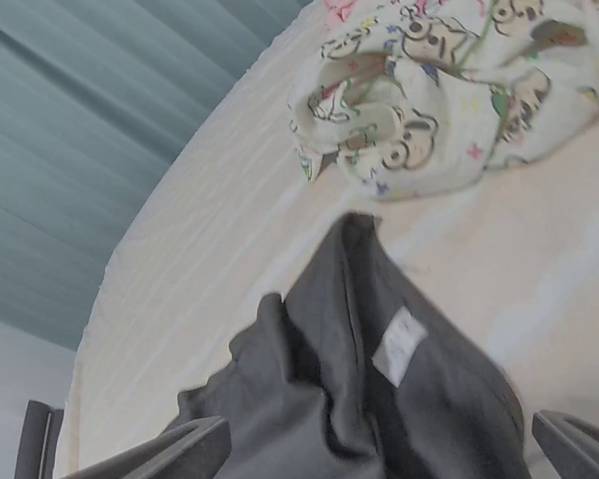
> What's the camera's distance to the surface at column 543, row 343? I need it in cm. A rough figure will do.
10 centimeters
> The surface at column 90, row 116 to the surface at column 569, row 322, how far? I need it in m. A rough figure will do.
1.77 meters
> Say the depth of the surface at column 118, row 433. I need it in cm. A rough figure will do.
39 centimeters
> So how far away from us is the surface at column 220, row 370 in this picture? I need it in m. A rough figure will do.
0.24 meters
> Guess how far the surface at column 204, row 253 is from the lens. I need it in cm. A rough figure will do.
43 centimeters
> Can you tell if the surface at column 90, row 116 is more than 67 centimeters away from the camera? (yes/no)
yes
